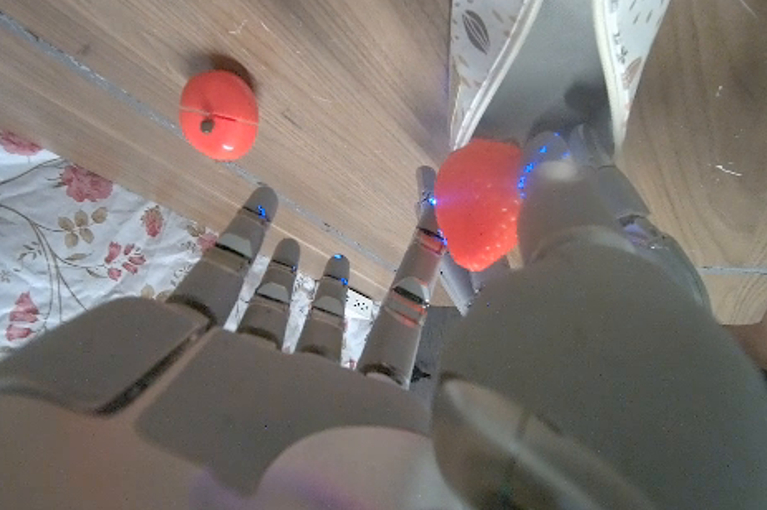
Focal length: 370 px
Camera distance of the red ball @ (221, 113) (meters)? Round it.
about 0.26 meters
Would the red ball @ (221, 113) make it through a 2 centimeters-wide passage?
no
